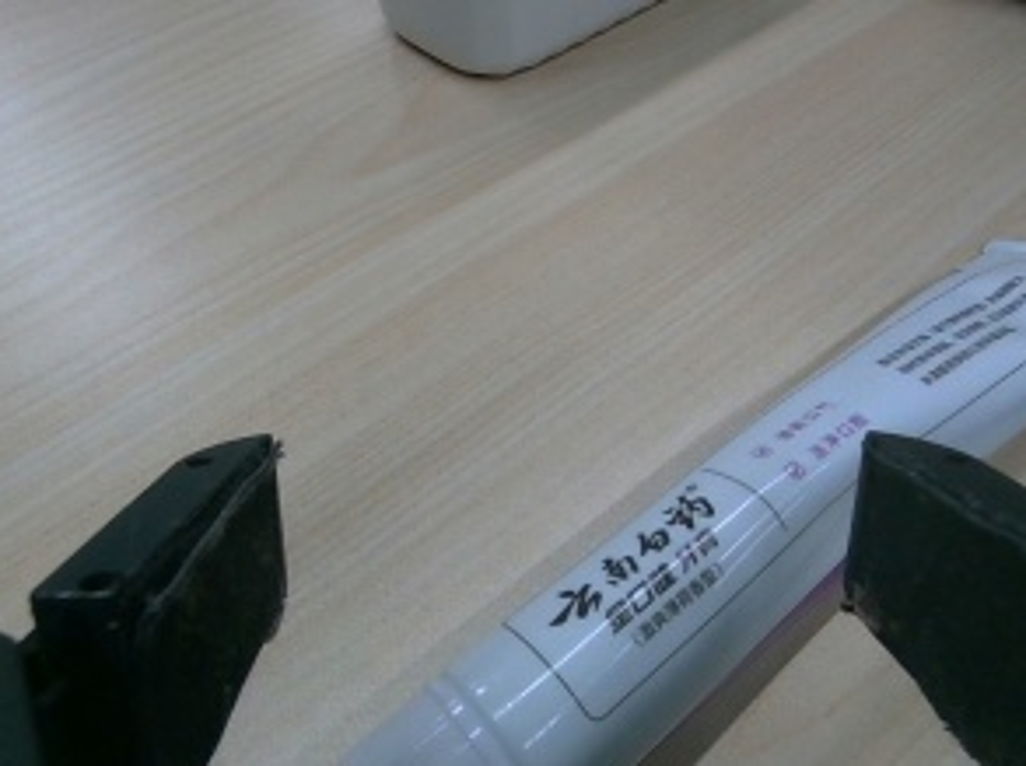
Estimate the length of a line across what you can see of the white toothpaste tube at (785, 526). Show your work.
True size ≈ 2.7 cm
Edges: (723, 453), (827, 575)
Size in pixels = √((827 − 723)² + (575 − 453)²) = 160 px
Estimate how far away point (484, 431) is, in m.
0.167
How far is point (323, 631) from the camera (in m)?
0.141
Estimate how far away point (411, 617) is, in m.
0.142
